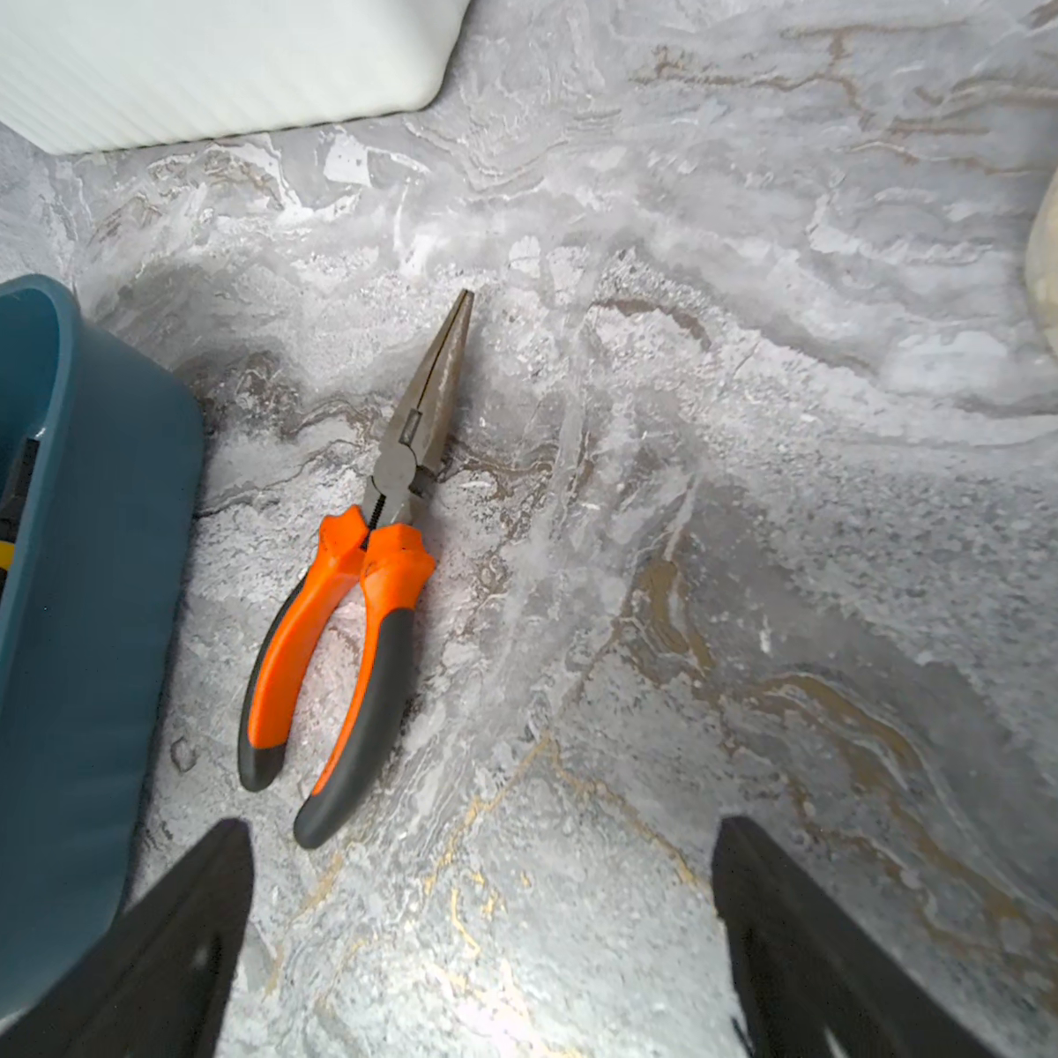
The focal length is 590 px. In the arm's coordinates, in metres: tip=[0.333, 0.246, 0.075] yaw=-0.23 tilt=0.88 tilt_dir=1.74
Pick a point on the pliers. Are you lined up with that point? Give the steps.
Pliers: pixel (370, 548)
Spot straight below the gripper: (597, 811)
Gap right in the image ≈ -0.060 m
Gap up in the image ≈ 0.066 m
Image right, in the arm's axes = (cos(yaw), sin(yaw)) = (cos(-0.23), sin(-0.23)) = (0.974, -0.228)
Image up, in the arm's axes = (-sin(yaw), cos(yaw)) = (0.228, 0.974)
Move = gap right × image right + gap up × image up = -0.060 × (0.974, -0.228) + 0.066 × (0.228, 0.974) = (-0.043, 0.078) m
Target = tip + move = (0.333, 0.246) + (-0.043, 0.078) = (0.290, 0.324) m
Distance to move = √((-0.043)² + 0.078²) = 0.089 m
Lined up (within 0.02 m)? 0.089 ≥ 0.02, so no
